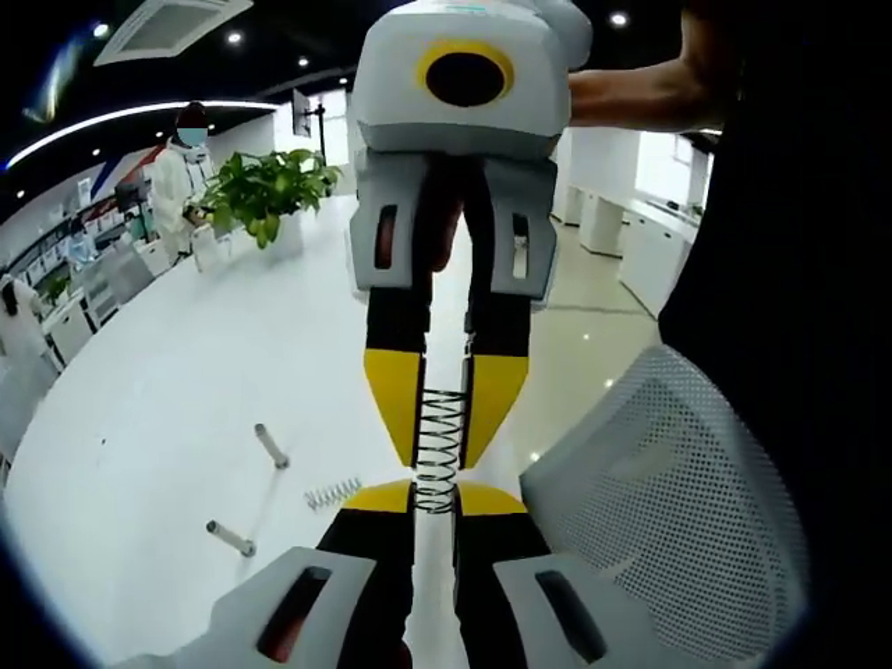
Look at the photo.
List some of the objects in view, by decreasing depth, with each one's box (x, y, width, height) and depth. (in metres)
1. white cabinet: [553, 185, 31, 41]; 3.860 m
2. white cabinet: [580, 191, 44, 67]; 2.852 m
3. white cabinet: [619, 213, 76, 105]; 1.817 m
4. green potted plant: [202, 149, 138, 100]; 0.540 m
5. metal cylindrical rod: [255, 424, 35, 46]; 0.240 m
6. silver metal spring: [304, 478, 58, 34]; 0.229 m
7. metal cylindrical rod: [206, 520, 50, 38]; 0.162 m

